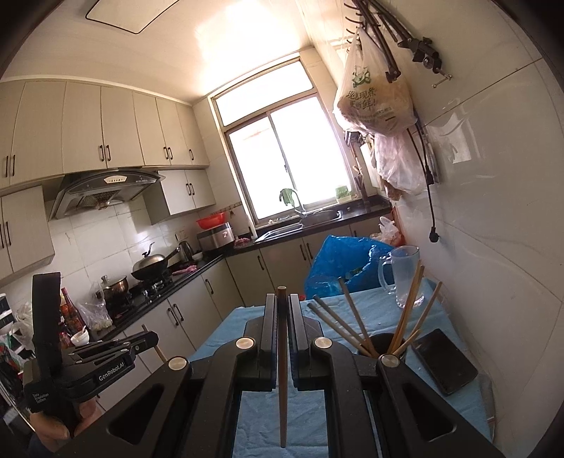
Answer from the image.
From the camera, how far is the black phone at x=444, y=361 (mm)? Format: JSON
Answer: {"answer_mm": 262}
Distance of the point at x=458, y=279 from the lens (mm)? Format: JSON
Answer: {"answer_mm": 484}
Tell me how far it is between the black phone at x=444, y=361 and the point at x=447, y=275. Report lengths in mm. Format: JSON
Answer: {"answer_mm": 427}
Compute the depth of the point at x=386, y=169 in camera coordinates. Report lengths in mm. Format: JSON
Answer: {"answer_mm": 654}
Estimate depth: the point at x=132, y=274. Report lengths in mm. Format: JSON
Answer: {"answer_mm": 1309}
